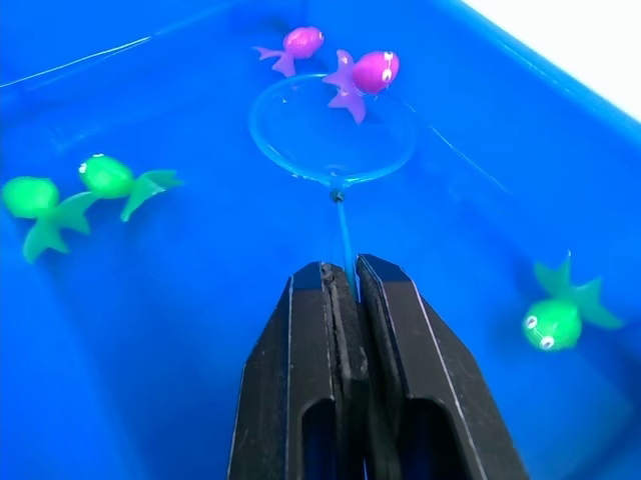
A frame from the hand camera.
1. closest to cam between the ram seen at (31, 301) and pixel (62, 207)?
I don't see the ram anywhere in the frame.
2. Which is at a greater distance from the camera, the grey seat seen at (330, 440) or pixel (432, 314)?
I can't see the grey seat here.
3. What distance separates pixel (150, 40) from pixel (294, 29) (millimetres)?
72 mm.
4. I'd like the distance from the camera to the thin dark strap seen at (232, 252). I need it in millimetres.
I don't see any thin dark strap in this image.
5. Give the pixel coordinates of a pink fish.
(368, 73)
